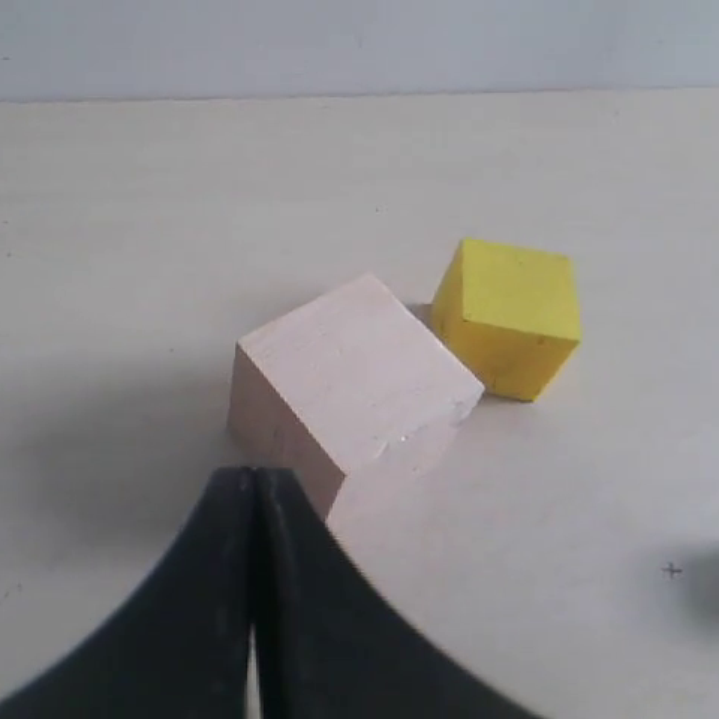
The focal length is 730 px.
Were the large cube at (354, 393) swapped with the yellow cube at (507, 315), would the large cube at (354, 393) move toward the left side of the frame?
=> No.
If the large cube at (354, 393) were spun around to face directly away from the yellow cube at (507, 315), which side of the picture would it be facing, right or left?
=> Left.
